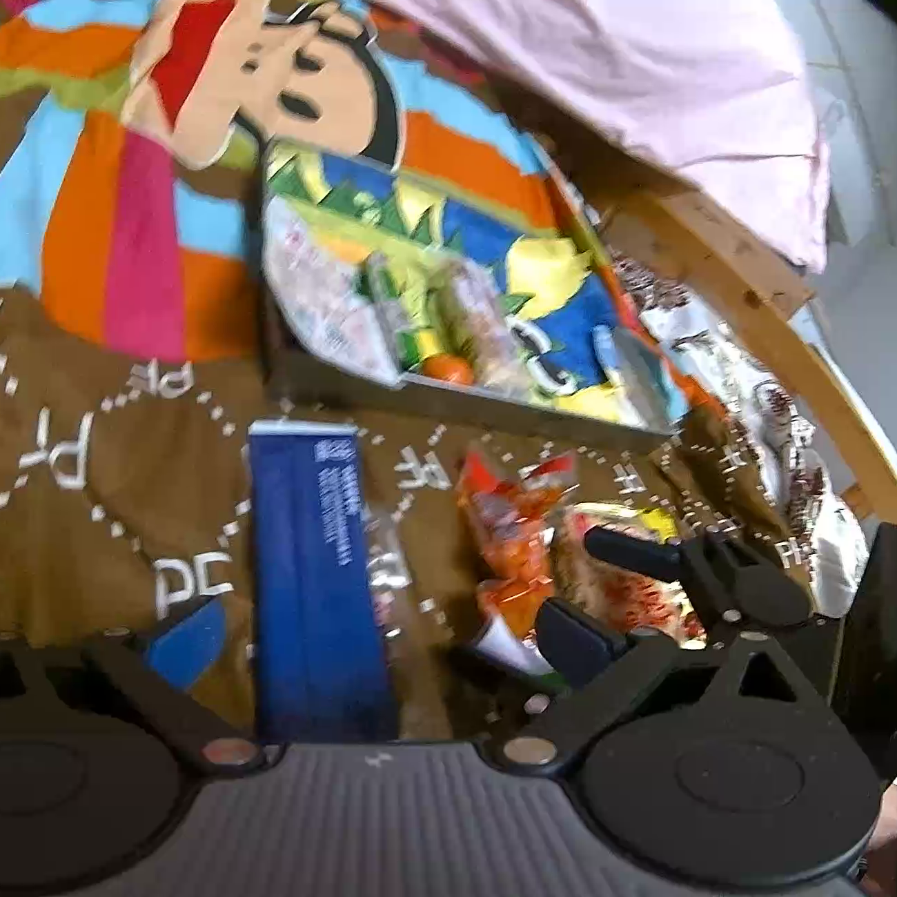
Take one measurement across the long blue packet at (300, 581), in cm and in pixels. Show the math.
True size ~ 3.8 cm
Edge pixels: (255, 583), (369, 579)
Size in pixels = sqrt((369 - 255)**2 + (583 - 579)**2) = 114 px
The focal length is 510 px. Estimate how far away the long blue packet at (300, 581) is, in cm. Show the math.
Distance from the camera = focal length * true size / size in pixels = 510 * 3.8 / 114 = 17.0 cm
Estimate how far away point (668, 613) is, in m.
0.25
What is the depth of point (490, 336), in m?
0.33
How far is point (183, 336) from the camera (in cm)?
22.4
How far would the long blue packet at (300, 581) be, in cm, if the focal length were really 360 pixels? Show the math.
Distance from the camera = focal length * true size / size in pixels = 360 * 3.8 / 114 = 12.0 cm
